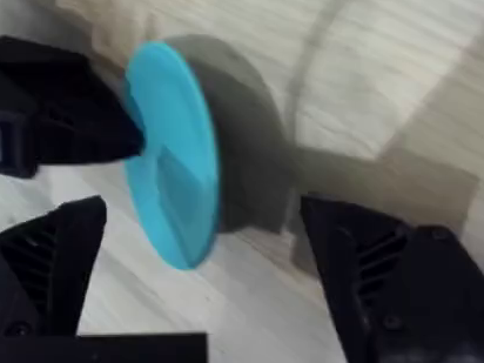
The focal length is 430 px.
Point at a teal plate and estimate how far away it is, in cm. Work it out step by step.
Position in the image: (173, 173)
Endpoints: (172, 48), (172, 264)
Size in the image = 264 - 48 = 216 px
Physical size ≈ 11.1 cm
Depth = focal length · physical size / size in the image = 430 · 11.1 / 216 = 22.1 cm
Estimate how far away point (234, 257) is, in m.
0.253
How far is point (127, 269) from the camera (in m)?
0.322
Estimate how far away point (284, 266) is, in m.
0.233
